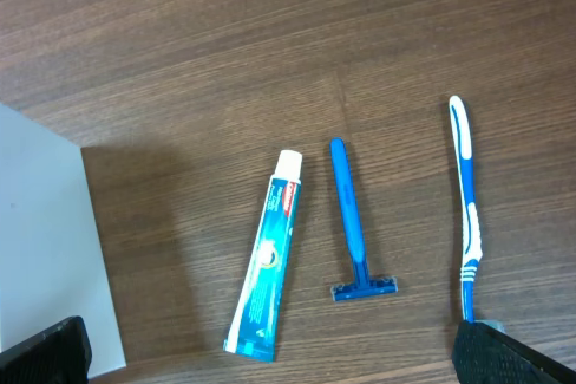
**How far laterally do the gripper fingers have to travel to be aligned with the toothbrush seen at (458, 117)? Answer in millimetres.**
123 mm to the right.

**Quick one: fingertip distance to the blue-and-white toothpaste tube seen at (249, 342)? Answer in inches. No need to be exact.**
About 7 in.

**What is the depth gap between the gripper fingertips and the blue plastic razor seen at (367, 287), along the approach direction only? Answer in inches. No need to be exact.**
About 5 in.

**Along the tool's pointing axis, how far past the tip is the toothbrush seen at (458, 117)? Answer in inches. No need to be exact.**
About 8 in.

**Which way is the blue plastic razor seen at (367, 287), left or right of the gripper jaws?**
Right.

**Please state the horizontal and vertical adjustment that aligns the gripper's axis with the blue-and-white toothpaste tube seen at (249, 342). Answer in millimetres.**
22 mm to the left, 123 mm down.

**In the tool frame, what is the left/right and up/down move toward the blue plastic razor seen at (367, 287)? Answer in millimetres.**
55 mm to the right, 84 mm down.

